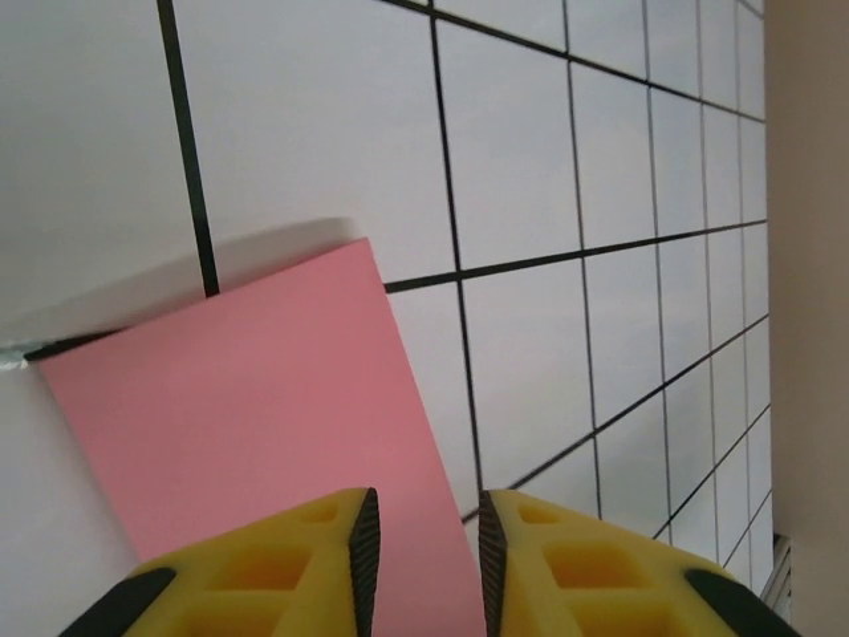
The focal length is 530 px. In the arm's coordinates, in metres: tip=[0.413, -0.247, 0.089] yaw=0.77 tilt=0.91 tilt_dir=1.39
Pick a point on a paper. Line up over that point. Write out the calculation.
Paper: at (252, 397)
Where the gripper would land: (235, 447)
Error right in the image ≈ 0.005 m
Error up in the image ≈ 0.013 m
Image right, in the arm's axes = (cos(yaw), sin(yaw)) = (cos(0.77), sin(0.77)) = (0.718, 0.696)
Image up, in the arm's axes = (-sin(yaw), cos(yaw)) = (-0.696, 0.718)
Move = error right · image right + error up · image up = 0.005 · (0.718, 0.696) + 0.013 · (-0.696, 0.718) = (-0.005, 0.013) m
Target = tip + move = (0.413, -0.247) + (-0.005, 0.013) = (0.408, -0.234) m
Distance to move = √((-0.005)² + 0.013²) = 0.014 m
Lined up already (within 0.02 m)? 0.014 < 0.02, so yes
